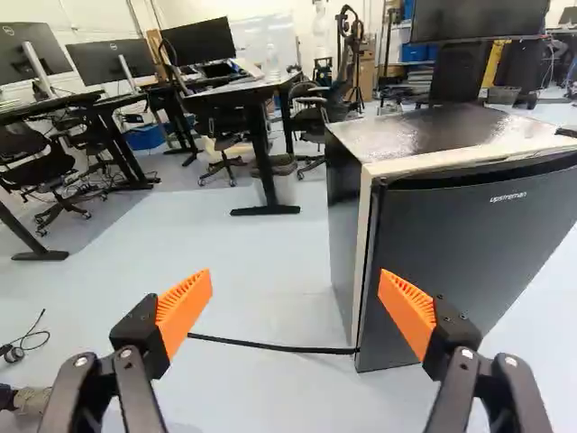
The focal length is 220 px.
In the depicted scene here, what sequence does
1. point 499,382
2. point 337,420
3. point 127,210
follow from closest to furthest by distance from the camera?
1. point 499,382
2. point 337,420
3. point 127,210

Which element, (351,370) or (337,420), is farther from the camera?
(351,370)

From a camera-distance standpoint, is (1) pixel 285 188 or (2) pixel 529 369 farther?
(1) pixel 285 188

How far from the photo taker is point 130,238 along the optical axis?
5.676ft

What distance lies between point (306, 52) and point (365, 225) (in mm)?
5156

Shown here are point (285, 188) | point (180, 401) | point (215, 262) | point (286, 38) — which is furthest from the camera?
point (286, 38)

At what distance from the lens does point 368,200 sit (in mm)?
405

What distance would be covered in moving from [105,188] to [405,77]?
5402 mm

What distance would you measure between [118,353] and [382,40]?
19.203ft

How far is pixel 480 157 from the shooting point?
365 millimetres

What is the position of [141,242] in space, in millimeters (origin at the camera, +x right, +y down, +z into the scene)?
(-1208, 122, 1666)

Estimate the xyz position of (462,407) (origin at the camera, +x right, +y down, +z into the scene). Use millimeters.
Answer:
(65, 70, 81)

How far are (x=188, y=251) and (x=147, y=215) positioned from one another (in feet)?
2.868

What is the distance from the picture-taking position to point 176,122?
10.836ft

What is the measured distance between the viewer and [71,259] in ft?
5.291

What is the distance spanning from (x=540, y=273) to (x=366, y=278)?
1.154 meters

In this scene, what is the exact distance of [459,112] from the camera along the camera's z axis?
1.935 ft

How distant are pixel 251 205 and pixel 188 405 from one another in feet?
4.601

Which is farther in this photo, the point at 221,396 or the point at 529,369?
the point at 221,396

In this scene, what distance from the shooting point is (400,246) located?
42.4 cm

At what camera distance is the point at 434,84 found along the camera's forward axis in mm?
3374

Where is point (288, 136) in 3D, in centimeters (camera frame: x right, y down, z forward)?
(-9.3, -100.0, 239.5)

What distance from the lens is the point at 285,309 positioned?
3.456 ft
